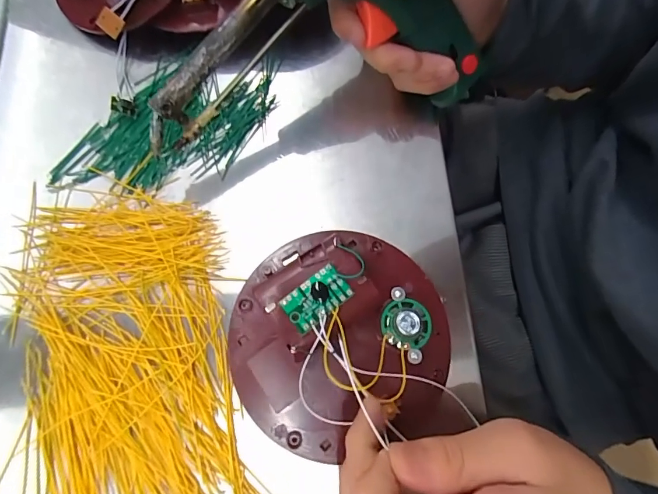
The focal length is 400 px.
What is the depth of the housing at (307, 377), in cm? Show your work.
Edge pixels: (336, 230), (336, 465)
Real span ≈ 12.9 cm
Apparent span = 465 - 230 = 235 px
Depth = focal length · real span / apparent span = 400 · 12.9 / 235 = 22.0 cm
